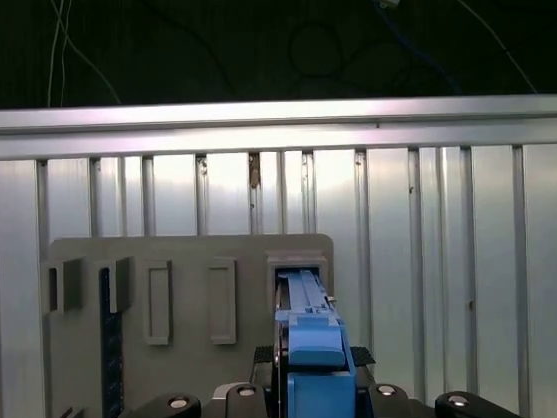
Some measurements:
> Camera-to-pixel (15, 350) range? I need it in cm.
29.6
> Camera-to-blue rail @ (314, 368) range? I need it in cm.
12.2
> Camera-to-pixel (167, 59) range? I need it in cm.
113.8
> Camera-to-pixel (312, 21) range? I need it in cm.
113.0
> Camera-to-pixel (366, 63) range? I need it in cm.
113.4
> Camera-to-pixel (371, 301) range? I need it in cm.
29.6
